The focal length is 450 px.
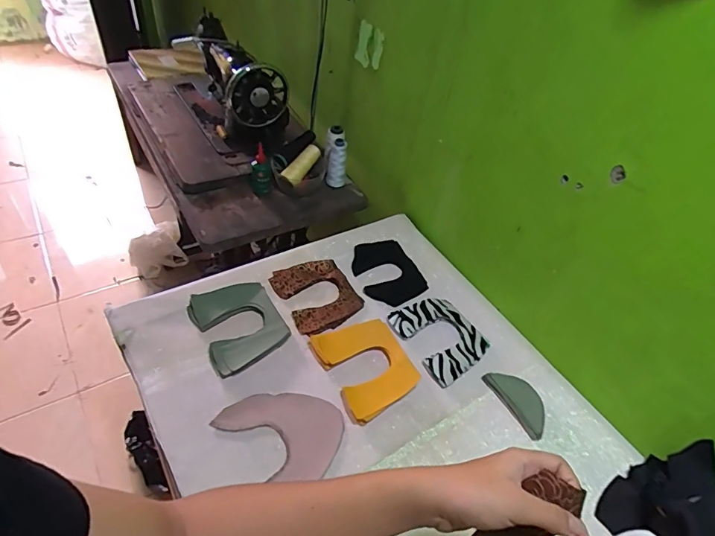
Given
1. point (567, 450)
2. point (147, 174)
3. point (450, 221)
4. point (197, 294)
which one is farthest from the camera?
point (147, 174)

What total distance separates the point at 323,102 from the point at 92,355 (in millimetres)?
1107

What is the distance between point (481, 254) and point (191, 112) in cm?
87.1

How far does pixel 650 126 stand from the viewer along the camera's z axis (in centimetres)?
54.3

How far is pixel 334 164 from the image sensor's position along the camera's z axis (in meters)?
1.03

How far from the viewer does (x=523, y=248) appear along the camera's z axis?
30.01 inches

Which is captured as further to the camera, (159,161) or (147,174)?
(147,174)

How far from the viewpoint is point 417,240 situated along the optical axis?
0.97 metres

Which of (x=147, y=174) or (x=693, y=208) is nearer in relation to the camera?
(x=693, y=208)

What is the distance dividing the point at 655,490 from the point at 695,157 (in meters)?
0.43

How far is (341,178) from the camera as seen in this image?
1053 mm

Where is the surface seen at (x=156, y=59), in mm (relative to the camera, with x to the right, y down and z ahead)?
(-643, -667, 1428)

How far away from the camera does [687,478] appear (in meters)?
0.59

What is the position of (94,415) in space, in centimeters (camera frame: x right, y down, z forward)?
(-81.5, 45.5, 138.4)

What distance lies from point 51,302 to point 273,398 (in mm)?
1397

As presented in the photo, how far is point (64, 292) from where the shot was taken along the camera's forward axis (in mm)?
1740

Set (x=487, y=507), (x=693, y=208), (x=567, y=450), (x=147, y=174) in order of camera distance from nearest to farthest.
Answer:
1. (x=487, y=507)
2. (x=693, y=208)
3. (x=567, y=450)
4. (x=147, y=174)

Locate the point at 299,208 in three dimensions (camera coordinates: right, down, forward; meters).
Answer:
(-0.130, -0.132, 0.996)

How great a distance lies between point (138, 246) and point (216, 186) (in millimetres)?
887

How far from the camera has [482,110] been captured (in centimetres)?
76.5

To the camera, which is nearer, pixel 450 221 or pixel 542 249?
pixel 542 249

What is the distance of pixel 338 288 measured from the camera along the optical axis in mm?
828

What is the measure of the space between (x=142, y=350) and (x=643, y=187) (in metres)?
0.76
